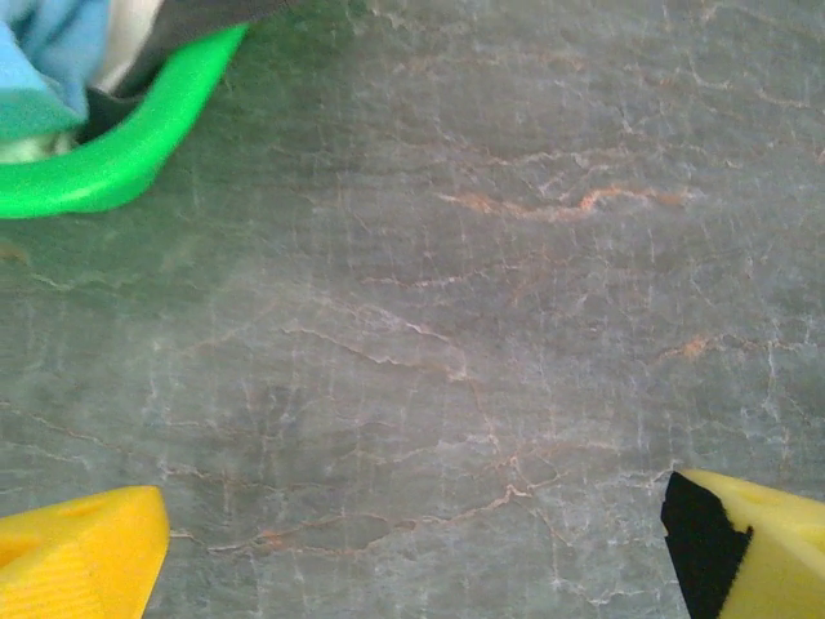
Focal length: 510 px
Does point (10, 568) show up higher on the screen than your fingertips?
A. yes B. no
B

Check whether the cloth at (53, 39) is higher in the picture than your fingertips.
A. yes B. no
A

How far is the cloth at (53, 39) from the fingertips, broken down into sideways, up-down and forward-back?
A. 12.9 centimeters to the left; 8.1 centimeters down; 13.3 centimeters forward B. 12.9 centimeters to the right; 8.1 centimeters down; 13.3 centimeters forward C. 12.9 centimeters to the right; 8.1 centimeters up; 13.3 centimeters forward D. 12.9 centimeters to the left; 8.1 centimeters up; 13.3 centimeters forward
D

